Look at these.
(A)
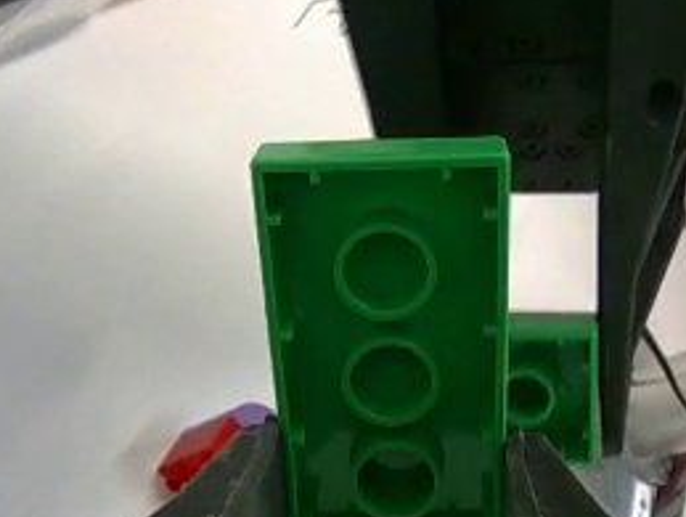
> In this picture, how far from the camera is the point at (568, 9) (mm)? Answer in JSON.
{"result_mm": 236}
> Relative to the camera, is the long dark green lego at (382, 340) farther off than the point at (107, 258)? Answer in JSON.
{"result": false}
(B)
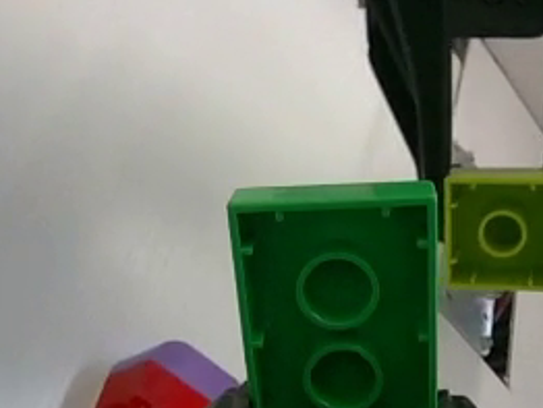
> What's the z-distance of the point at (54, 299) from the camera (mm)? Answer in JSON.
{"result_mm": 380}
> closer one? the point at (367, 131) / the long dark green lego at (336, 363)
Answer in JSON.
{"result": "long dark green lego at (336, 363)"}
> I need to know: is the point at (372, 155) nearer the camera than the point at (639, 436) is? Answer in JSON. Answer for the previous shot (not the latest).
{"result": true}
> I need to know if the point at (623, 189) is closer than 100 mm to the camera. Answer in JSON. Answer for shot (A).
{"result": false}
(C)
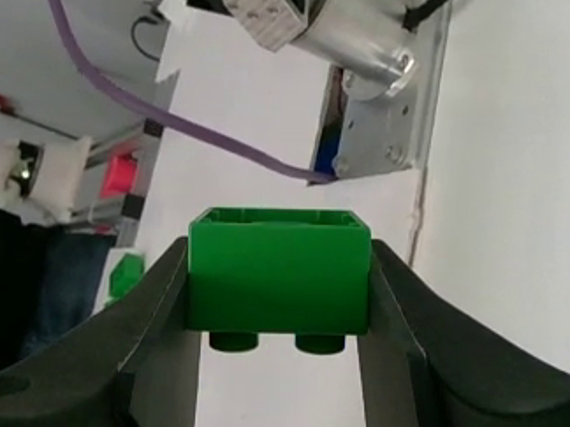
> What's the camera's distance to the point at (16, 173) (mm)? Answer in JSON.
{"result_mm": 1074}
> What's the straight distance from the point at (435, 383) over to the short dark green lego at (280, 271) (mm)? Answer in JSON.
{"result_mm": 51}
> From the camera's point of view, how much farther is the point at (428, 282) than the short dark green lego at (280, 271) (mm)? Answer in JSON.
{"result_mm": 270}
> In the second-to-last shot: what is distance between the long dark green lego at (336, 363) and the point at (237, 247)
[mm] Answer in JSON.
{"result_mm": 27}
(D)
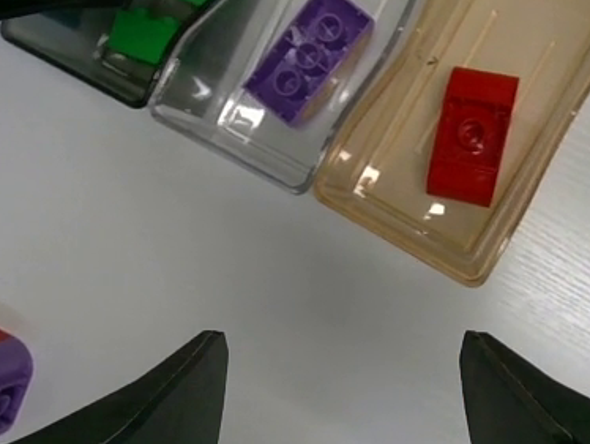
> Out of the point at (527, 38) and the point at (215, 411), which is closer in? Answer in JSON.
{"result": "point at (215, 411)"}
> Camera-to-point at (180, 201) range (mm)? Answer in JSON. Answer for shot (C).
{"result_mm": 753}
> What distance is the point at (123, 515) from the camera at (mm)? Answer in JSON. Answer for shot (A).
{"result_mm": 385}
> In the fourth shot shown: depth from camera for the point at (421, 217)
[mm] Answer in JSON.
{"result_mm": 307}
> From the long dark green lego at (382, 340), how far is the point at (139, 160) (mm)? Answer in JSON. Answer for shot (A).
{"result_mm": 345}
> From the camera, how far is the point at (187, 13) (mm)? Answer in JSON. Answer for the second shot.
{"result_mm": 539}
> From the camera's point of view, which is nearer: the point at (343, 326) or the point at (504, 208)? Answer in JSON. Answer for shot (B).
{"result": "point at (343, 326)"}
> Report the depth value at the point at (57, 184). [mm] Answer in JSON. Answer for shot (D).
{"result_mm": 360}
